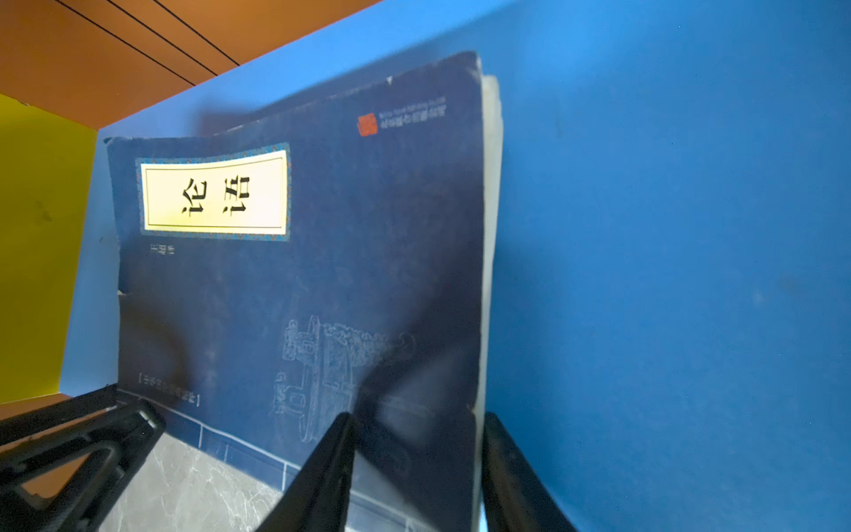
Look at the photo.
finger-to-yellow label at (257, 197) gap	10 centimetres
